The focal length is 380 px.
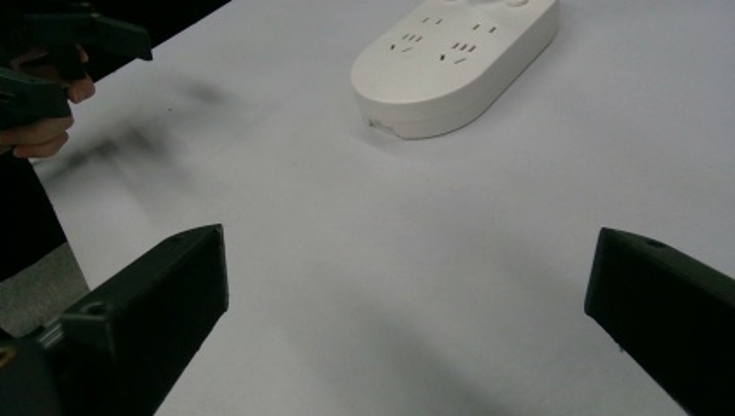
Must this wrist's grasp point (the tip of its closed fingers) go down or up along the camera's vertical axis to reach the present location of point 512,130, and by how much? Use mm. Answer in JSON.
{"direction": "up", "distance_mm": 54}

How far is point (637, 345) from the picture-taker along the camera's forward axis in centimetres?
7.8

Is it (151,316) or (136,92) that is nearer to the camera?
(151,316)

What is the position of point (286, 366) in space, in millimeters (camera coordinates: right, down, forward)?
(-38, 75, 178)

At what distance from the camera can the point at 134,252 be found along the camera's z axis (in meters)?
0.26

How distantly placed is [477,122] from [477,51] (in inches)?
1.77

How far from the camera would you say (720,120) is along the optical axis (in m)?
0.19

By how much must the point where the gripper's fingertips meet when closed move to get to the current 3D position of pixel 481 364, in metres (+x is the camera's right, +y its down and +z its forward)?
(0.038, 0.058, 0.042)

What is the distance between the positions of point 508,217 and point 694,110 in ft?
0.39

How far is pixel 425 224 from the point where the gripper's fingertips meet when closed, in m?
0.10

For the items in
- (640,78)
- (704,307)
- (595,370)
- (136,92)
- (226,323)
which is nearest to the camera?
(704,307)

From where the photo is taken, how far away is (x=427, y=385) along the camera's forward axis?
15.5cm

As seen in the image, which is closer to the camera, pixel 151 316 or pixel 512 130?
pixel 151 316

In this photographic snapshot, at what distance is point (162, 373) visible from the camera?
0.222 ft

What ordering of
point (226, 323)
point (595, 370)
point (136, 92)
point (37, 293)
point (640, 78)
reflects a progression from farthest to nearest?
point (37, 293) → point (136, 92) → point (640, 78) → point (226, 323) → point (595, 370)

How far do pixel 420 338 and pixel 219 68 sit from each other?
36.8 cm

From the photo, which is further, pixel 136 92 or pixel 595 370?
pixel 136 92

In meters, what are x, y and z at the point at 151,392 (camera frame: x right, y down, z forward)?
(-0.038, 0.032, 0.065)

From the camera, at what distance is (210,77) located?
0.40 meters

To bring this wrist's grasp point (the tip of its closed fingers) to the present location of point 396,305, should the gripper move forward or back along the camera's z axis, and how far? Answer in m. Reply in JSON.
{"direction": "forward", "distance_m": 0.069}

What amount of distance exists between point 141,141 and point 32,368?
0.36m

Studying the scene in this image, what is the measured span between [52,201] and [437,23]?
35.9 centimetres

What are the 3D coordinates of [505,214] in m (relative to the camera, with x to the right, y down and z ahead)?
(0.072, 0.003, 0.195)

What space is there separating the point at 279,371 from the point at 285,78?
0.27 m

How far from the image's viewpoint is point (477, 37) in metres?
0.25

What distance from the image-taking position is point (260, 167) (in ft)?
0.91

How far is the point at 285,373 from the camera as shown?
6.93 inches
